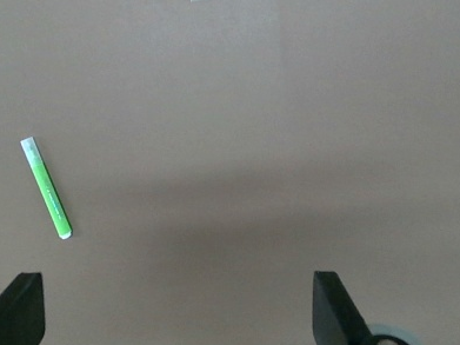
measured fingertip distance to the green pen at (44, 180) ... 17.4 in
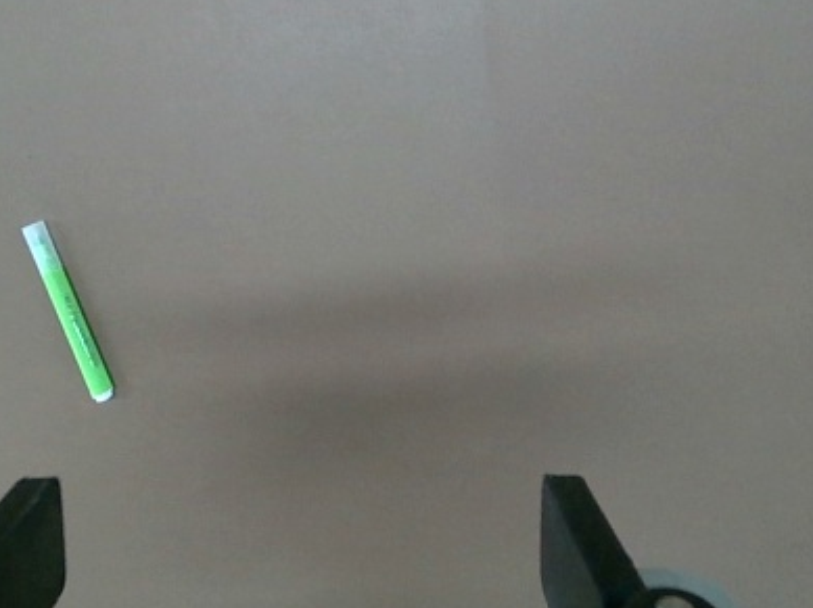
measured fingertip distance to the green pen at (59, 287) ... 17.3 in
